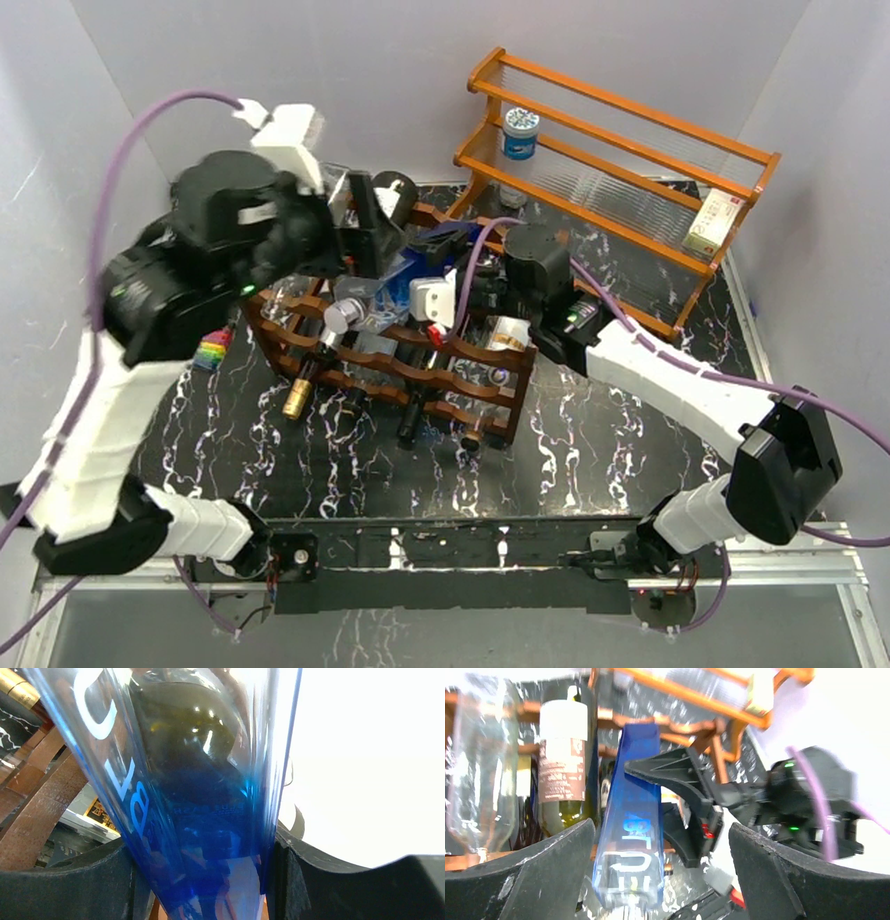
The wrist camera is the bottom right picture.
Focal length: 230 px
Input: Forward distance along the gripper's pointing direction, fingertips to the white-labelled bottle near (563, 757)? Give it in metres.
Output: 0.125
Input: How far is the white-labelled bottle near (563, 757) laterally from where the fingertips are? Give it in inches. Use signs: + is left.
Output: 4.6
